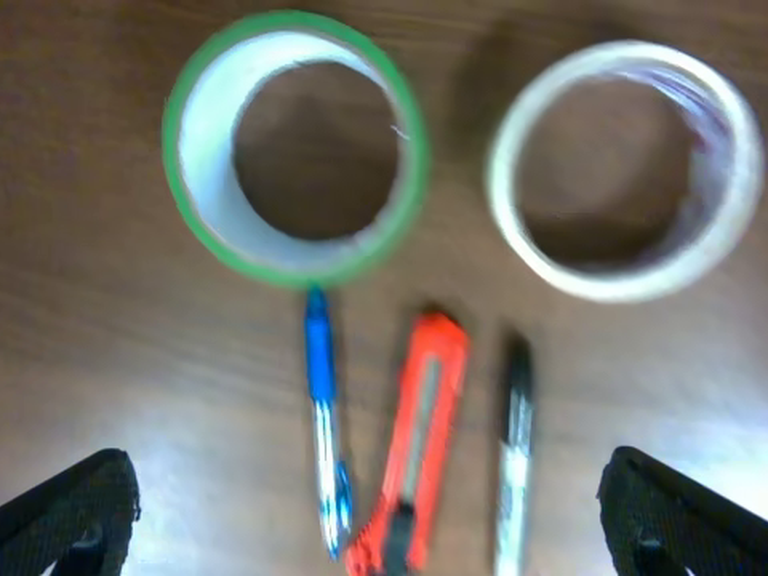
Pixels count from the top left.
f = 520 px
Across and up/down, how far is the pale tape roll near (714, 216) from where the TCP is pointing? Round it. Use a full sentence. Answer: Centering the claw on the pale tape roll near (714, 216) means moving it 0.13 m to the right and 0.01 m up.
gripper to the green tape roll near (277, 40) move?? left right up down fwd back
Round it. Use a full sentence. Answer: Getting the fingertips onto the green tape roll near (277, 40) requires moving 0.03 m to the left, 0.07 m up and 0.13 m forward.
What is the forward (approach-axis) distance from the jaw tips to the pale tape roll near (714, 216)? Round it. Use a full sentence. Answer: The pale tape roll near (714, 216) lies ahead of the gripper tips, along the gripper axis, by 0.11 m.
